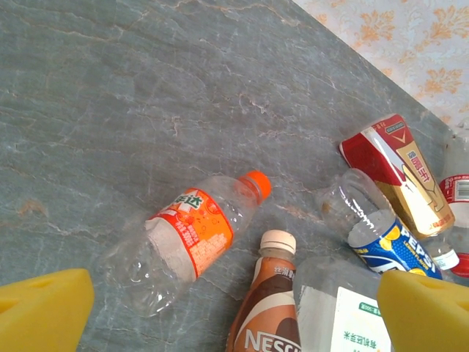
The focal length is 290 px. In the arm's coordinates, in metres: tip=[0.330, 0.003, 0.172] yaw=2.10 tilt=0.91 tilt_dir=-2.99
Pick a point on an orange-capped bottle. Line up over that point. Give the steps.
Orange-capped bottle: pixel (186, 238)
Where the gripper would land: (164, 286)
Gap right in the picture ≈ 0.012 m
Gap up in the picture ≈ 0.031 m
Picture right, in the arm's axes = (cos(yaw), sin(yaw)) = (cos(2.10), sin(2.10)) = (-0.505, 0.863)
Picture up, in the arm's axes = (-sin(yaw), cos(yaw)) = (-0.863, -0.505)
Move = gap right × picture right + gap up × picture up = 0.012 × (-0.505, 0.863) + 0.031 × (-0.863, -0.505) = (-0.033, -0.005) m
Target = tip + move = (0.330, 0.003) + (-0.033, -0.005) = (0.297, -0.002) m
Length of the move = √((-0.033)² + (-0.005)²) = 0.033 m
Lined up to begin with (within 0.02 m)? 0.033 ≥ 0.02, so no
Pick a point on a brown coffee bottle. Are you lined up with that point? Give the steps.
Brown coffee bottle: pixel (268, 312)
Where the gripper would land: (164, 286)
Gap right in the picture ≈ 0.080 m
Gap up in the picture ≈ -0.017 m
Picture right, in the arm's axes = (cos(yaw), sin(yaw)) = (cos(2.10), sin(2.10)) = (-0.505, 0.863)
Picture up, in the arm's axes = (-sin(yaw), cos(yaw)) = (-0.863, -0.505)
Move = gap right × picture right + gap up × picture up = 0.080 × (-0.505, 0.863) + (-0.017) × (-0.863, -0.505) = (-0.026, 0.078) m
Target = tip + move = (0.330, 0.003) + (-0.026, 0.078) = (0.304, 0.081) m
Length of the move = √((-0.026)² + 0.078²) = 0.082 m
Lined up (within 0.02 m)? 0.082 ≥ 0.02, so no
